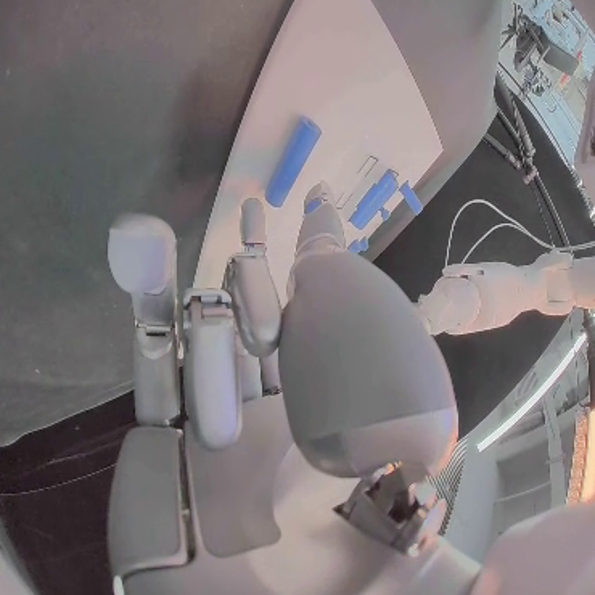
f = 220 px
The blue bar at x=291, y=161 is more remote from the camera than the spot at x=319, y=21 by 2 inches.
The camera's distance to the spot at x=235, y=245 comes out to 7 inches.
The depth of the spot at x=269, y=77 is 3 inches.
